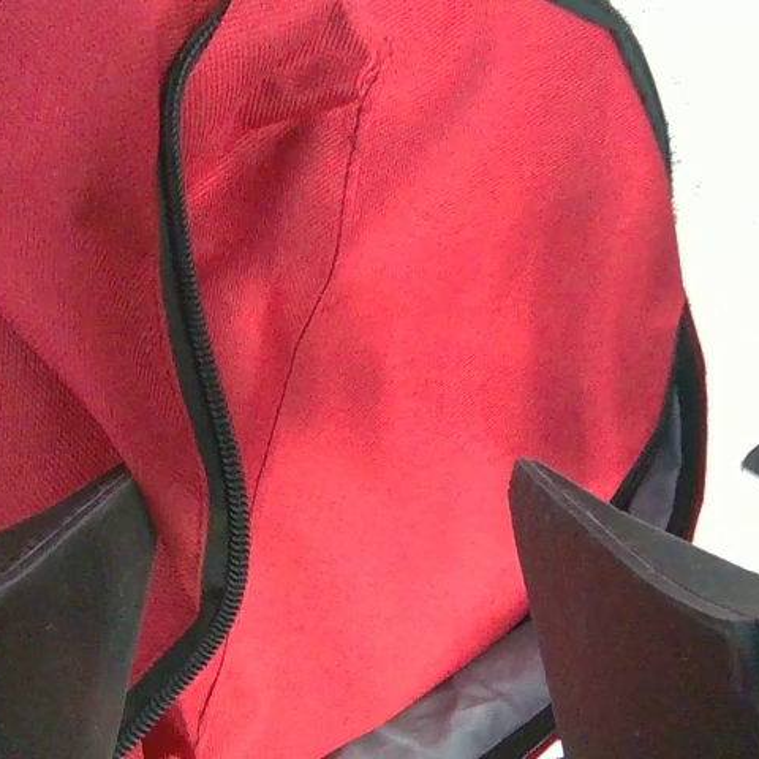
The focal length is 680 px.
How far is the bag at column 237, row 249 in front of your fingers, counting only the direction they point?
2 inches
left or right to line up w/ the bag at column 237, row 249?
Left
